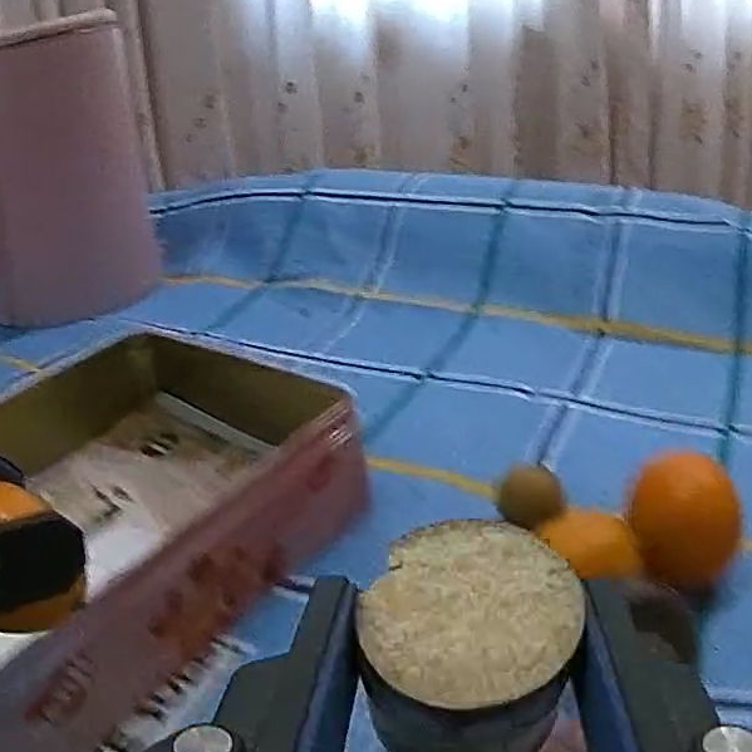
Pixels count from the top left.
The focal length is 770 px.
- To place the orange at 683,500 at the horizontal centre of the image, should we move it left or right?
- left
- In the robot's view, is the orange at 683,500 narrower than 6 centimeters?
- yep
